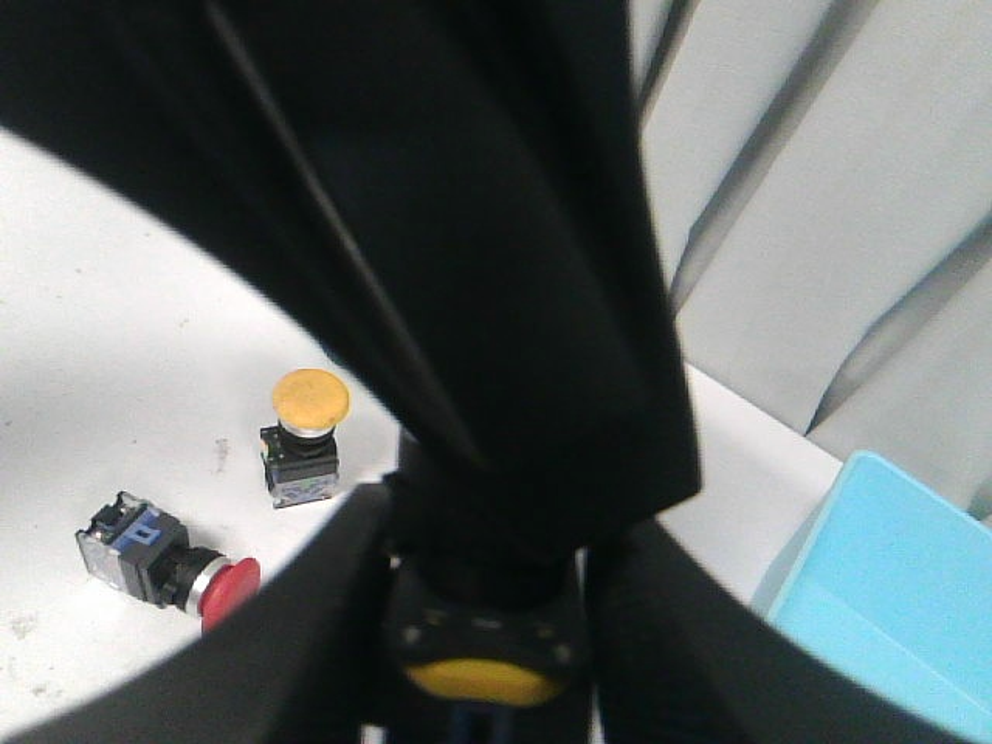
From the viewpoint of this photo, the red button @ (236, 582) is 0.350 m away.
To fit around the yellow button @ (312, 402), the fingers should spread 0.037 m.
